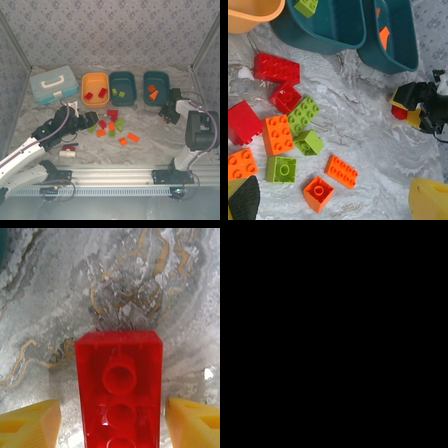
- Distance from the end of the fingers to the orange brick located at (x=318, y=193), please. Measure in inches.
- 9.6 in
